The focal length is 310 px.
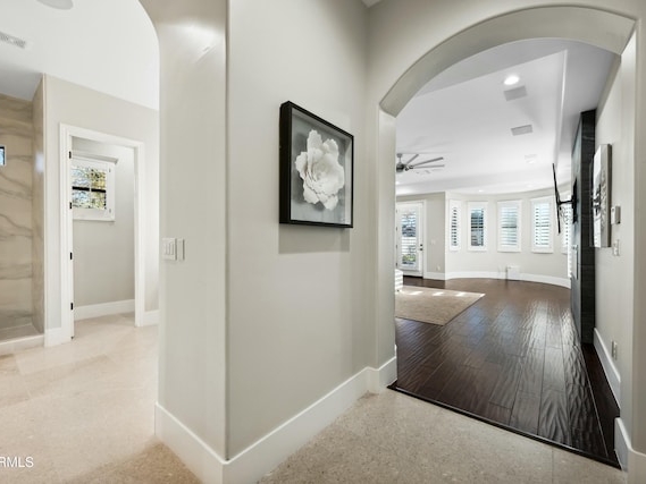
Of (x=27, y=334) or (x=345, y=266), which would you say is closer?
(x=345, y=266)

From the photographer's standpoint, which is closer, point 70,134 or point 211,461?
point 211,461

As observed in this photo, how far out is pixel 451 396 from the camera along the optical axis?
220 cm

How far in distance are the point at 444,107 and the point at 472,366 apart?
3.07m

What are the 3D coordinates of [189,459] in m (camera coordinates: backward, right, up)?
(-1.49, -0.66, -1.07)

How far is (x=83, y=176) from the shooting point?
4.33 metres

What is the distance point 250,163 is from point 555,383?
2.76m

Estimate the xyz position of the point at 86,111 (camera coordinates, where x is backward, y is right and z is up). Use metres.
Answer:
(-3.42, -2.68, 1.48)

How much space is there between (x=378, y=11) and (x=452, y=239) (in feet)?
27.2

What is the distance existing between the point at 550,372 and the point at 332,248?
2.22 metres

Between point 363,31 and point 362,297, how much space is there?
76.1 inches

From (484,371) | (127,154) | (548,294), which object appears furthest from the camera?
(548,294)

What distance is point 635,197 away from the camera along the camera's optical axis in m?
1.41

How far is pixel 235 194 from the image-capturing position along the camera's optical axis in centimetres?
134

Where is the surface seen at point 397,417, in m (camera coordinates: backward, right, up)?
(-1.93, 0.46, -1.10)

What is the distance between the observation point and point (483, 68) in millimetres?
2695

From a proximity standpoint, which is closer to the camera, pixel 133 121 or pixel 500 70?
pixel 500 70

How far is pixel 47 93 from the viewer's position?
3131 millimetres

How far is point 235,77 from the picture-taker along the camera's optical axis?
134 centimetres

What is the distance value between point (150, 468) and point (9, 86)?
4.16 m

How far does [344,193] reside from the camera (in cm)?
197

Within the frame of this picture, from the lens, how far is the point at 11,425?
5.91 ft

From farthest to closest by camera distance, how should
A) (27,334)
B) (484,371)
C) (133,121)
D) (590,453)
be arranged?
1. (133,121)
2. (27,334)
3. (484,371)
4. (590,453)
